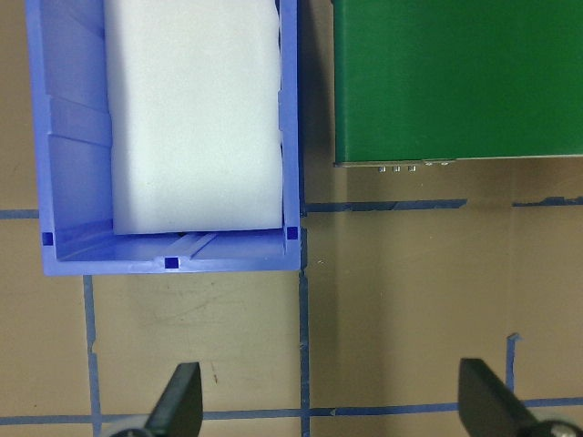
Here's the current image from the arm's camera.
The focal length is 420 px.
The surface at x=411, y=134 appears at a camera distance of 15.5 inches.
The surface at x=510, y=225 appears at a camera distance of 18.5 inches.
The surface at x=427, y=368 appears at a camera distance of 19.2 inches.
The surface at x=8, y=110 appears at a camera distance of 17.6 inches.
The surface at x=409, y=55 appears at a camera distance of 15.2 inches.
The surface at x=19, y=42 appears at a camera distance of 17.3 inches.
